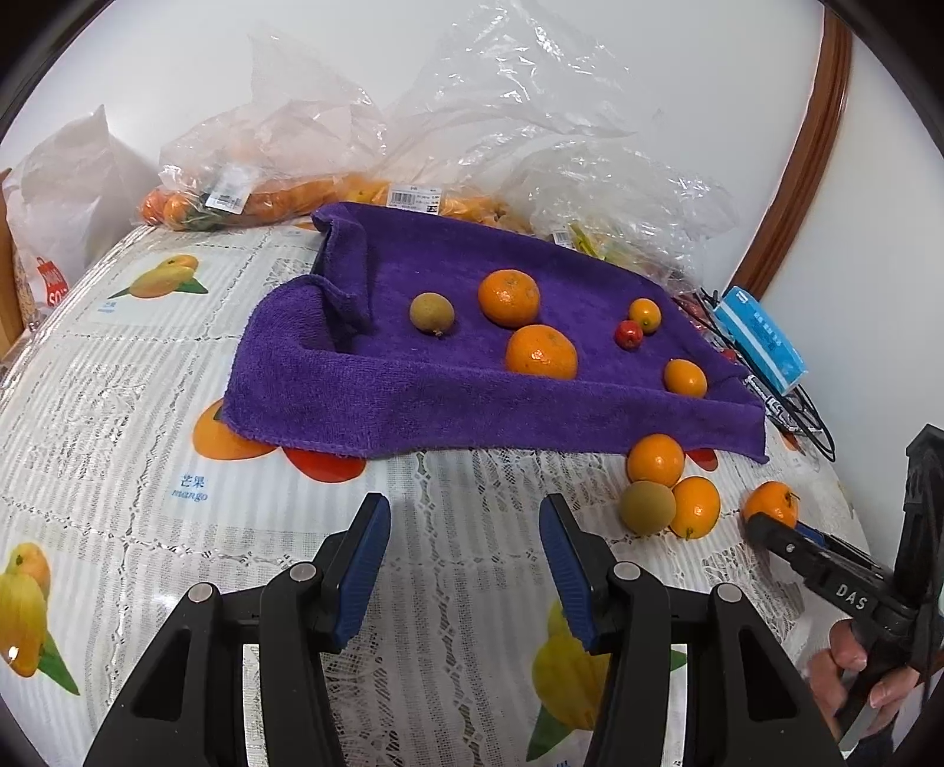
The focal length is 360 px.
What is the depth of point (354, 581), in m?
0.076
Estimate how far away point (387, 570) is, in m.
0.118
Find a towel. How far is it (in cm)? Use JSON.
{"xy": [413, 378], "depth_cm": 13.6}
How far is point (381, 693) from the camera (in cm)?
8.6
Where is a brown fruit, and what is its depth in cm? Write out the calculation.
Position in the image: (432, 313)
Edges: (409, 307), (454, 319)
Span in pixels = √((454 - 409)² + (319 - 307)²) = 47 px
Physical span ≈ 2.7 cm
Depth = focal length × physical span / span in pixels = 360 × 2.7 / 47 = 20.7 cm
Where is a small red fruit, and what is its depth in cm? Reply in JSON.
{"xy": [629, 335], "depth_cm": 26.6}
